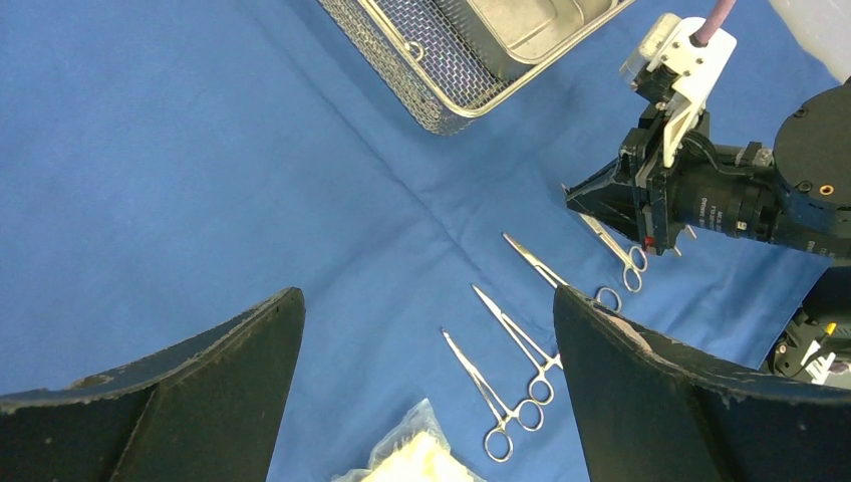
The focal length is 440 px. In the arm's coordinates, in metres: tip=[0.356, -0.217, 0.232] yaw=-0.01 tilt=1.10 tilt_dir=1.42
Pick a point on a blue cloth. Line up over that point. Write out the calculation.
Blue cloth: pixel (226, 173)
Spot straight below the gripper: (359, 315)
Error right in the picture ~ -0.108 m
Error up in the picture ~ 0.109 m
Picture right, in the arm's axes = (cos(yaw), sin(yaw)) = (cos(-0.01), sin(-0.01)) = (1.000, -0.010)
Picture up, in the arm's axes = (-sin(yaw), cos(yaw)) = (0.010, 1.000)
Move = error right * picture right + error up * picture up = -0.108 * (1.000, -0.010) + 0.109 * (0.010, 1.000) = (-0.107, 0.110) m
New position = tip + move = (0.356, -0.217) + (-0.107, 0.110) = (0.249, -0.107) m
Length of the move = sqrt((-0.107)**2 + 0.110**2) = 0.153 m
Lined up already (within 0.02 m)? 0.153 >= 0.02, so no
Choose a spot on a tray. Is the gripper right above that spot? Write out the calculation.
Tray: pixel (512, 30)
Spot straight below the gripper: (359, 315)
Error right in the picture ~ 0.144 m
Error up in the picture ~ 0.282 m
Picture right, in the arm's axes = (cos(yaw), sin(yaw)) = (cos(-0.01), sin(-0.01)) = (1.000, -0.010)
Picture up, in the arm's axes = (-sin(yaw), cos(yaw)) = (0.010, 1.000)
Move = error right * picture right + error up * picture up = 0.144 * (1.000, -0.010) + 0.282 * (0.010, 1.000) = (0.147, 0.281) m
New position = tip + move = (0.356, -0.217) + (0.147, 0.281) = (0.503, 0.064) m
Length of the move = sqrt(0.147**2 + 0.281**2) = 0.317 m
Lined up (within 0.02 m)? 0.317 >= 0.02, so no
